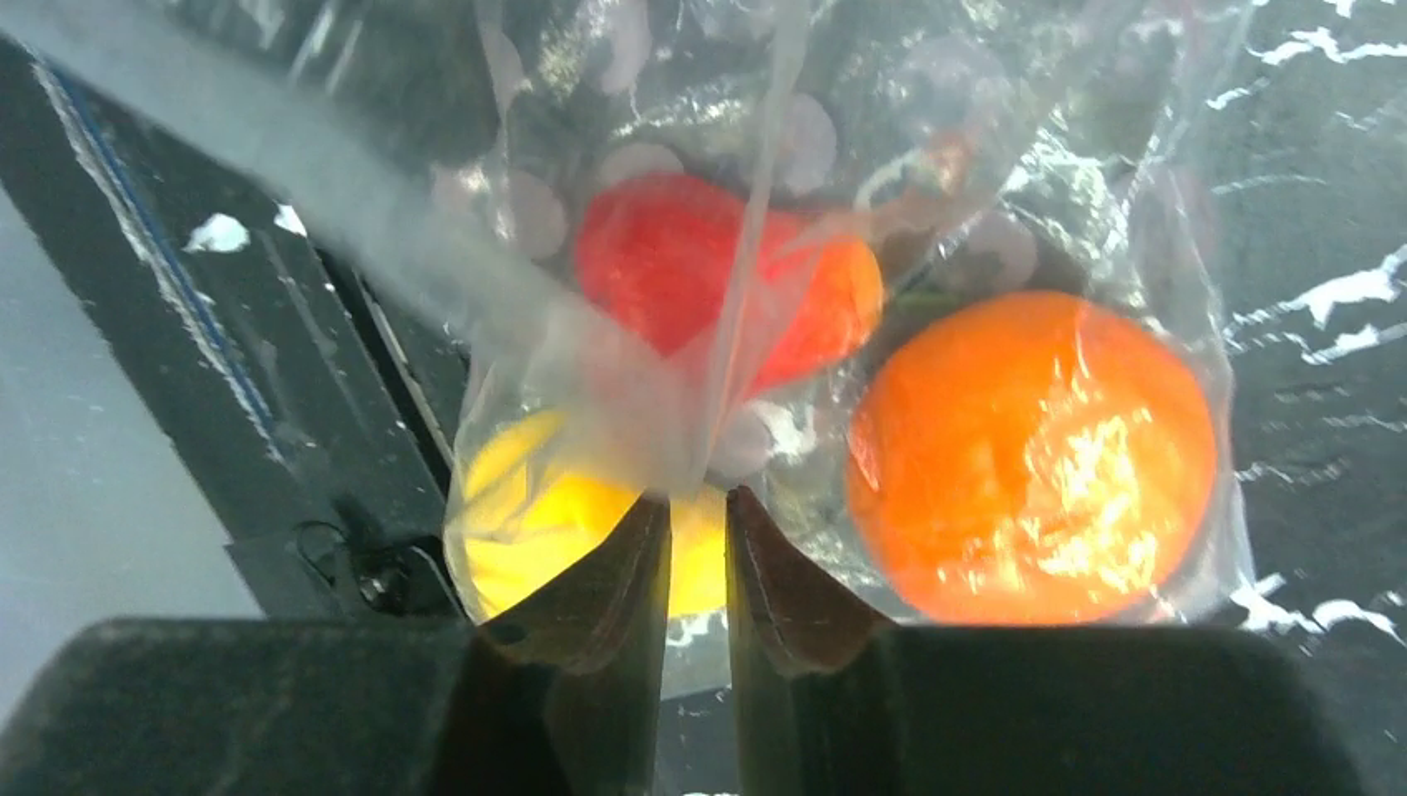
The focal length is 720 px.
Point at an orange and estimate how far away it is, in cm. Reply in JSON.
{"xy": [1032, 463], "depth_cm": 14.8}
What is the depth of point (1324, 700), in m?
0.206
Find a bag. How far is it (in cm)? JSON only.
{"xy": [861, 194], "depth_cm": 18.8}
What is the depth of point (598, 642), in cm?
7.1
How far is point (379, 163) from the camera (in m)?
0.225
